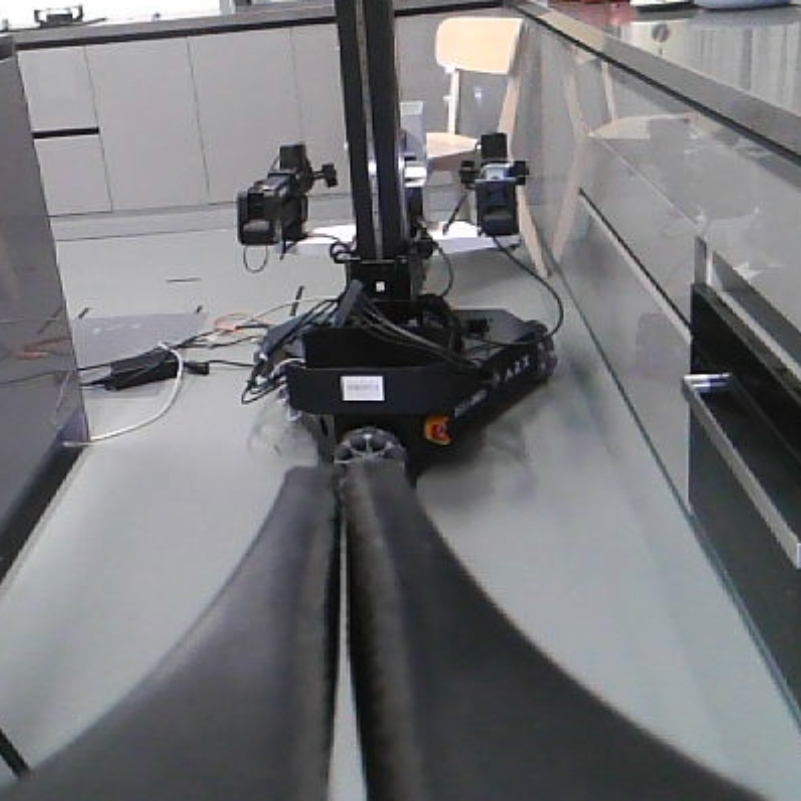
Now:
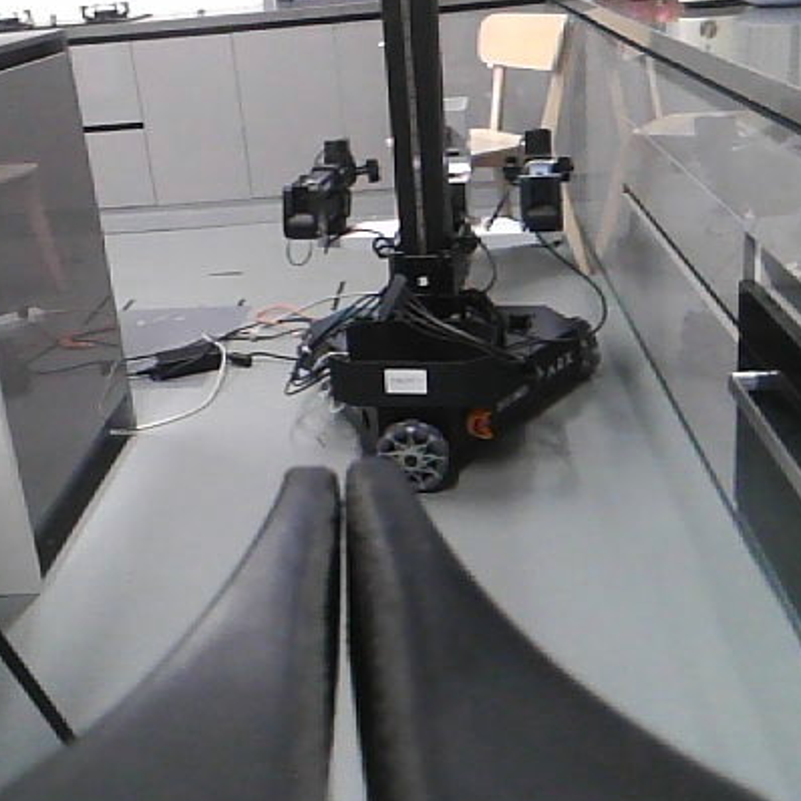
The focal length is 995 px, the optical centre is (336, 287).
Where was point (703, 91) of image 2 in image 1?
[655, 95]
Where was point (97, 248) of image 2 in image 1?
[49, 256]
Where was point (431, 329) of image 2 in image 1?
[388, 334]
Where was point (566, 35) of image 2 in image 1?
[522, 39]
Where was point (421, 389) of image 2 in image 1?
[378, 395]
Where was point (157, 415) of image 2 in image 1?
[112, 426]
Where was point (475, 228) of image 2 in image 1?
[432, 232]
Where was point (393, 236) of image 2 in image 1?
[350, 241]
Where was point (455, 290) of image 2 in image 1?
[412, 295]
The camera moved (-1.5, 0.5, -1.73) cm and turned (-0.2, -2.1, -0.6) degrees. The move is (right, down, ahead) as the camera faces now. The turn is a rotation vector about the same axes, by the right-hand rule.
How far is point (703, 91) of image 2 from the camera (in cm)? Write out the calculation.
In image 1: (655, 95)
Lens distortion: small
Corrected for the turn = (655, 95) rotated by (0.2, 2.1, 0.6) degrees = (698, 93)
Shift in x = 698 - 703 = -5 px, too small to triangulate
Estimated depth ≈ 152.1 cm
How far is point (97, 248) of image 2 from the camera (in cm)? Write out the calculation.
In image 1: (49, 256)
Lens distortion: small
Corrected for the turn = (49, 256) rotated by (0.2, 2.1, 0.6) degrees = (88, 250)
Shift in x = 88 - 97 = -9 px, too small to triangulate
Estimated depth ≈ 220.0 cm
